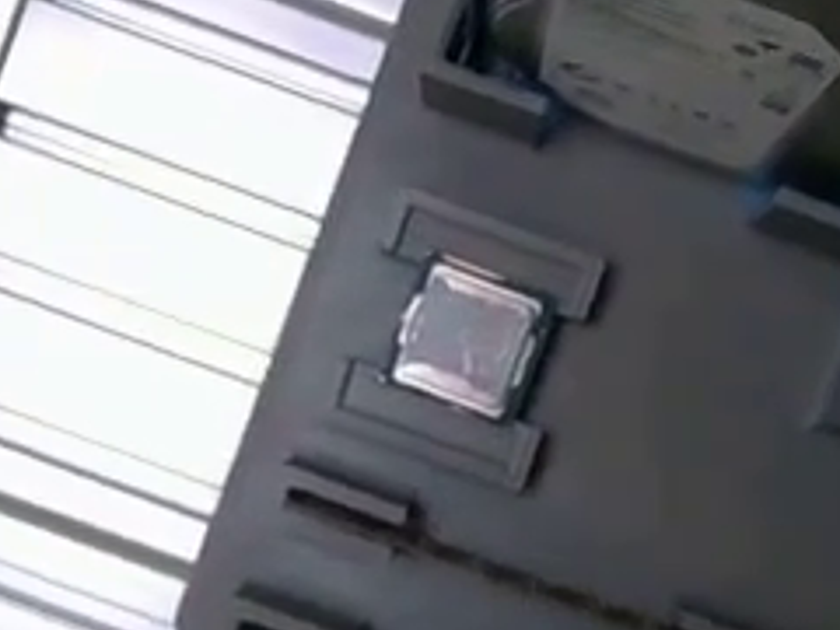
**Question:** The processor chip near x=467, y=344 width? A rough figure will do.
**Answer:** 4 cm

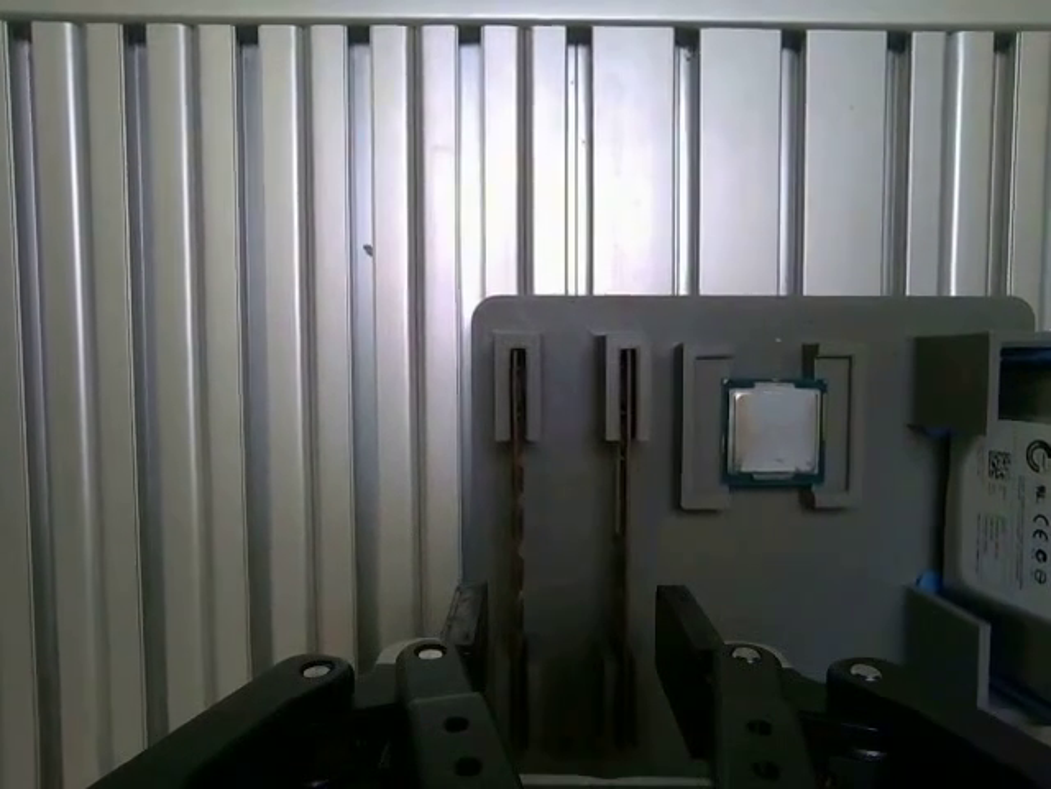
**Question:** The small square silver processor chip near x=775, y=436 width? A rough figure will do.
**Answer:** 3 cm

